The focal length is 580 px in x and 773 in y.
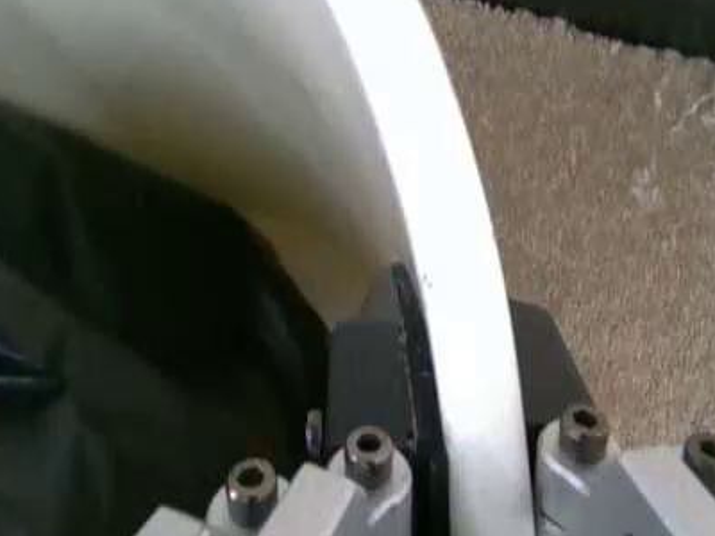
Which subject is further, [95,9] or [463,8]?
[463,8]

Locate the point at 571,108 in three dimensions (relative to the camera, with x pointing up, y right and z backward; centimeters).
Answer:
(7.0, 12.5, -34.3)

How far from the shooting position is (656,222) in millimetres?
331

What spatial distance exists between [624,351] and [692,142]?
0.097 m

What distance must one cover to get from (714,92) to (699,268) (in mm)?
76

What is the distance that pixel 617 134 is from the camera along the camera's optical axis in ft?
1.108

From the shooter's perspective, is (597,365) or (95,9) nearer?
(95,9)

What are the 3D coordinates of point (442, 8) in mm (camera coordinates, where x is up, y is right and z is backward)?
(119, 52, -359)

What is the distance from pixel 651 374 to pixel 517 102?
140 mm

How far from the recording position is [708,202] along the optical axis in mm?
327

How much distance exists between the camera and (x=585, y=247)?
33.6 centimetres

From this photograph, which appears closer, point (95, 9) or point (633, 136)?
point (95, 9)

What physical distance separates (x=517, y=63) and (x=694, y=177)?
0.111m

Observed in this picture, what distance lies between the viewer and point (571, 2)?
1.084 feet

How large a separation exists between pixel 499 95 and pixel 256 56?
0.775ft

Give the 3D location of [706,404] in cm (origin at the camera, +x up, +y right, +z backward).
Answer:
(-5.7, 19.4, -31.9)

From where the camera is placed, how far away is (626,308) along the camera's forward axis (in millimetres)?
330

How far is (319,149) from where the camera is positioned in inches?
5.95

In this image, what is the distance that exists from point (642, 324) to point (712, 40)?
0.122m

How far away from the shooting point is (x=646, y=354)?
32.6 cm

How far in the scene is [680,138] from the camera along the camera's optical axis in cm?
33.2
